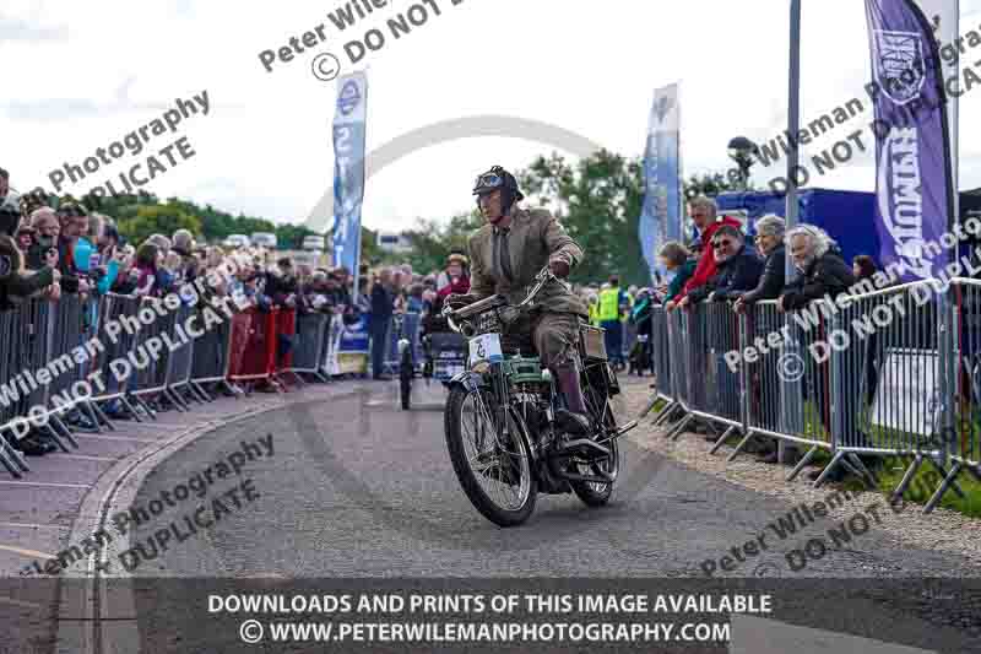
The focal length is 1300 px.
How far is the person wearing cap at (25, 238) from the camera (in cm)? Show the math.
Edge pixels: (24, 223), (24, 253)
Physical size ≈ 24.6 cm
Size in pixels = 253 - 223 = 30 px
Distance = focal length · physical size / size in pixels = 1300 · 24.6 / 30 = 1066.0 cm
